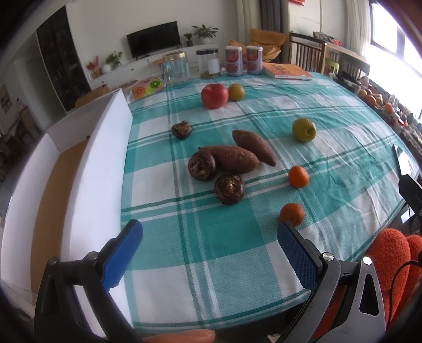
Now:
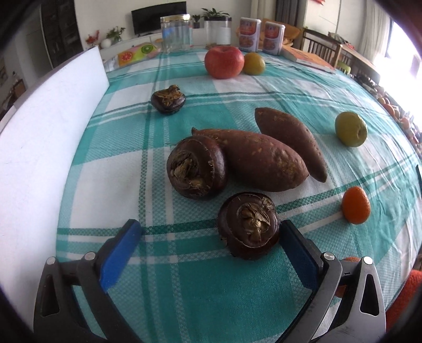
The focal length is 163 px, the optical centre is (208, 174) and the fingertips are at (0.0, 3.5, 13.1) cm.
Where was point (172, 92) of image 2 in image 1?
[183, 125]
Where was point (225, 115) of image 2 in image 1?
[217, 136]
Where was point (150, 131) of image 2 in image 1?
[174, 150]
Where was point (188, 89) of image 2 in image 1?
[193, 119]
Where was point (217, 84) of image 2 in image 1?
[211, 113]
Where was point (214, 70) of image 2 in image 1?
[208, 103]
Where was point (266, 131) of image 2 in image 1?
[237, 143]
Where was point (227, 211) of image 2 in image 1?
[218, 183]
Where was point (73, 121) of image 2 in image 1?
[120, 146]
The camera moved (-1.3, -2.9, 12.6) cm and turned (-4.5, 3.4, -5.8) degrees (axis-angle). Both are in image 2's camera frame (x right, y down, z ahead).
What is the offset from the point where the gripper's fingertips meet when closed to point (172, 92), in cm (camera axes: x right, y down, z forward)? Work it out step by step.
In image 1: (183, 125)
Lens distortion: too large to triangulate
Depth by eye ≈ 17.2 cm
Right of the camera ≈ -4.4 cm
Down from the camera ≈ -9.7 cm
Offset = (right, down, depth) − fingertips = (-4.4, -9.7, 17.2) − (0.0, 3.5, 13.1) = (-4.4, -13.2, 4.1) cm
Would the fingertips close on that exact spot? no
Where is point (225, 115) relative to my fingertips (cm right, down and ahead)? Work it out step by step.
In image 1: (217, 136)
Lens distortion: too large to triangulate
Depth by eye ≈ 18.1 cm
Right of the camera ≈ 2.0 cm
Down from the camera ≈ -6.9 cm
Offset = (right, down, depth) − fingertips = (2.0, -6.9, 18.1) − (0.0, 3.5, 13.1) = (2.0, -10.4, 5.0) cm
Would the fingertips close on that exact spot? no
